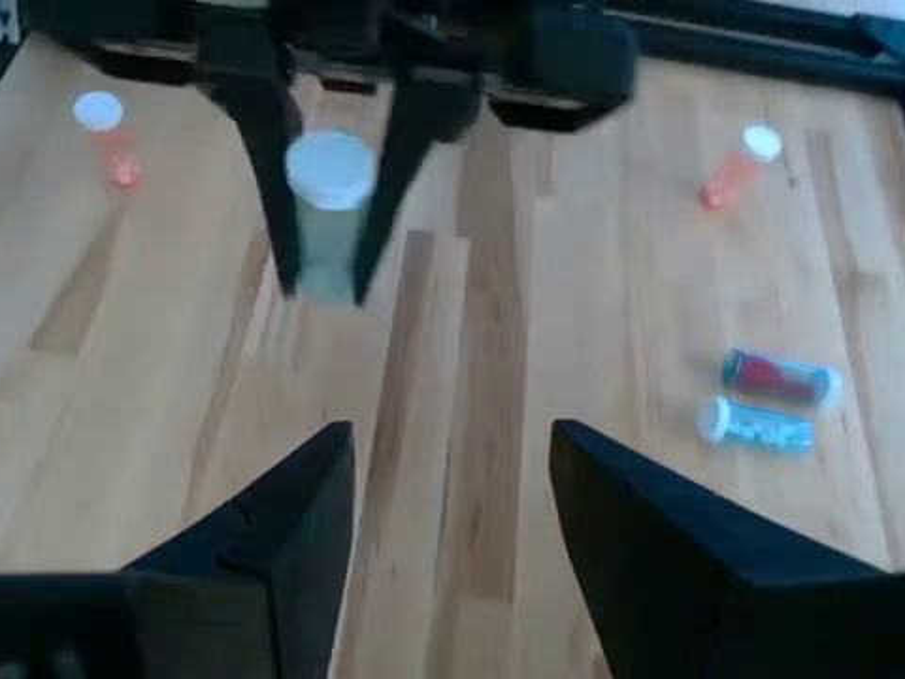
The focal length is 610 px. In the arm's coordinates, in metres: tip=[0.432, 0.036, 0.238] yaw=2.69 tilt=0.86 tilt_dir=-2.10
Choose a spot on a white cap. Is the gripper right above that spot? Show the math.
White cap: pixel (330, 159)
Where the gripper would land: (385, 594)
Error right in the image: about -0.030 m
Error up in the image: about 0.096 m
Image right, in the arm's axes = (cos(yaw), sin(yaw)) = (cos(2.69), sin(2.69)) = (-0.900, 0.436)
Image up, in the arm's axes = (-sin(yaw), cos(yaw)) = (-0.436, -0.900)
Move = error right * image right + error up * image up = -0.030 * (-0.900, 0.436) + 0.096 * (-0.436, -0.900) = (-0.015, -0.099) m
New position = tip + move = (0.432, 0.036) + (-0.015, -0.099) = (0.417, -0.063) m
Distance to move = sqrt((-0.015)^2 + (-0.099)^2) = 0.100 m
Lined up (within 0.02 m)? 0.100 >= 0.02, so no
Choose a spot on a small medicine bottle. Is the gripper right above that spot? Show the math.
Small medicine bottle: pixel (97, 106)
Where the gripper would land: (385, 594)
Error right in the image: about -0.184 m
Error up in the image: about 0.264 m
Image right, in the arm's axes = (cos(yaw), sin(yaw)) = (cos(2.69), sin(2.69)) = (-0.900, 0.436)
Image up, in the arm's axes = (-sin(yaw), cos(yaw)) = (-0.436, -0.900)
Move = error right * image right + error up * image up = -0.184 * (-0.900, 0.436) + 0.264 * (-0.436, -0.900) = (0.050, -0.318) m
New position = tip + move = (0.432, 0.036) + (0.050, -0.318) = (0.482, -0.282) m
Distance to move = sqrt(0.050^2 + (-0.318)^2) = 0.322 m
Lined up (within 0.02 m)? 0.322 >= 0.02, so no
